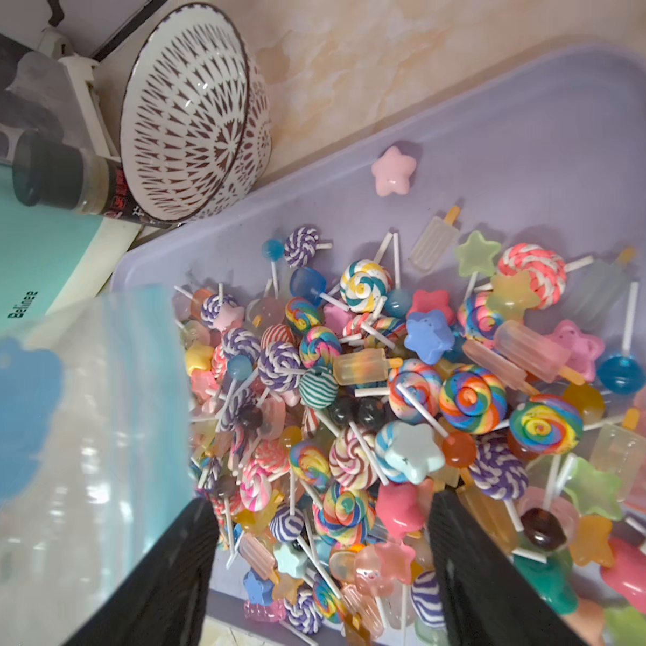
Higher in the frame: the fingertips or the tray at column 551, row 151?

The tray at column 551, row 151.

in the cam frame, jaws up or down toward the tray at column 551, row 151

Up.

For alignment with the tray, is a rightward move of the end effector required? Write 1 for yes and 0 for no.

1

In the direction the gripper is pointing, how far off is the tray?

4.7 inches.

